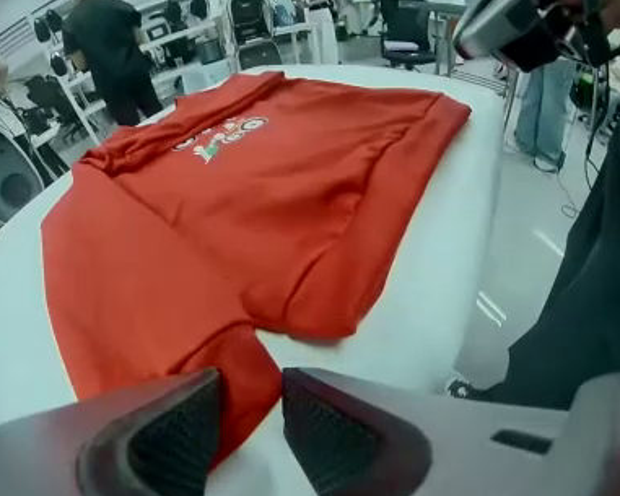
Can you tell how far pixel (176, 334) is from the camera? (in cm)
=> Around 11 cm.
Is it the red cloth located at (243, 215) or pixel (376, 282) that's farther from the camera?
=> The red cloth located at (243, 215).
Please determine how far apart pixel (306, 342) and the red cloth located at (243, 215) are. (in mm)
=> Around 100 mm.
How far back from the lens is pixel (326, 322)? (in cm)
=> Around 11 cm.
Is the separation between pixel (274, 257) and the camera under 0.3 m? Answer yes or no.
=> Yes.
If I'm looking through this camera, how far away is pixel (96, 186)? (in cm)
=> Around 20 cm.
